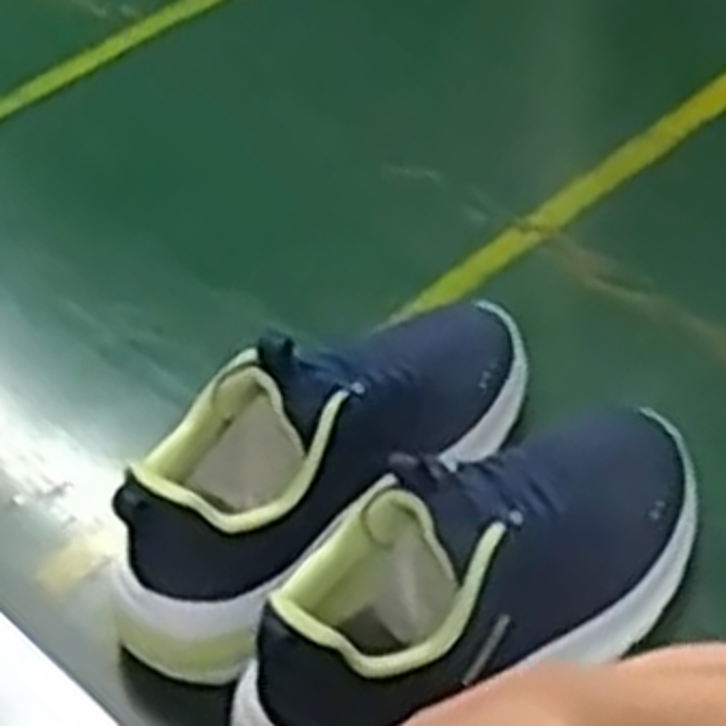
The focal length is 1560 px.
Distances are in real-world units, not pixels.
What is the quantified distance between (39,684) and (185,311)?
259 mm

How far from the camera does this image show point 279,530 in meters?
0.66

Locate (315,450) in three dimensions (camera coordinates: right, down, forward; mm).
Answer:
(-20, 37, 663)

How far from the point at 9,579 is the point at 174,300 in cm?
22.7

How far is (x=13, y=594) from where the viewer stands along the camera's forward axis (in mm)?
733

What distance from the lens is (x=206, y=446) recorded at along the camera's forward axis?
2.285ft

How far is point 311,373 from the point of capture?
0.68 m

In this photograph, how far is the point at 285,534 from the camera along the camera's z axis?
0.66 meters

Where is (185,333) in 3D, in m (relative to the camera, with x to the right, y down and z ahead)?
(-0.101, -0.017, 0.884)

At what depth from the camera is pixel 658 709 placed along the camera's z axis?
25.7 centimetres

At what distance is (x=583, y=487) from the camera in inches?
27.52

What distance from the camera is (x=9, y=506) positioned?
76.7 centimetres

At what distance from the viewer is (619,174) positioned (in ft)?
3.13

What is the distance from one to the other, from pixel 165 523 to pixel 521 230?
1.141 feet

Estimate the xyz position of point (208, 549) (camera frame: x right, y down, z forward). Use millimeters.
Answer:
(-64, 77, 648)
